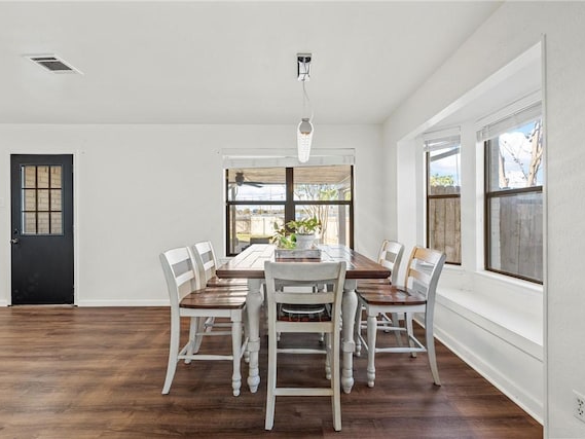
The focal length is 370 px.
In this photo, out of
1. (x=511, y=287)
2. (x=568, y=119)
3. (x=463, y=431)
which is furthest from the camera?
(x=511, y=287)

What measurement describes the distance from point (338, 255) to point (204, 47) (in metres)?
1.88

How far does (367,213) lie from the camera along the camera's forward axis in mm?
4881

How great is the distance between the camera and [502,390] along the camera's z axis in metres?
2.39

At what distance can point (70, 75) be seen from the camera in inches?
125

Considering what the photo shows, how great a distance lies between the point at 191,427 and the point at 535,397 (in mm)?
1930

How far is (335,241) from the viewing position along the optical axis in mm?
5089

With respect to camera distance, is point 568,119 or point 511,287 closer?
point 568,119

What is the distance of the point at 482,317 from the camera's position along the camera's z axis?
2689 mm

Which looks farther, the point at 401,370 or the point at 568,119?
the point at 401,370

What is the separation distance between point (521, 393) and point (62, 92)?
445cm

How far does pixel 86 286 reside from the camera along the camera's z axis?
4809 millimetres

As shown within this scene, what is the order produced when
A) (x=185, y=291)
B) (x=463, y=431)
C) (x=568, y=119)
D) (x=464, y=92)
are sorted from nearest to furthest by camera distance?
(x=568, y=119), (x=463, y=431), (x=464, y=92), (x=185, y=291)

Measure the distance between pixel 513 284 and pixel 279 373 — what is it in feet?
6.72

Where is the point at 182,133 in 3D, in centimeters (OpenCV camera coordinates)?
(-142, -111, 481)

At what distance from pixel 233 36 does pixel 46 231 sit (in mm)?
3894

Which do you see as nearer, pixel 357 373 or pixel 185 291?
pixel 357 373

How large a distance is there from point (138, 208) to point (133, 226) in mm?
246

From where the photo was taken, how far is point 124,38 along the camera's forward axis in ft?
8.24

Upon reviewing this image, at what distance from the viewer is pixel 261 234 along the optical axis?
5.07m

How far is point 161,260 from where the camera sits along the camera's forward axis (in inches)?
91.8

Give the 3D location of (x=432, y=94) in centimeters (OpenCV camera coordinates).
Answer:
(120, -107, 320)

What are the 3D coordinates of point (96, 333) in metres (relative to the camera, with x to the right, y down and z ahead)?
(-1.92, 1.11, 3.64)
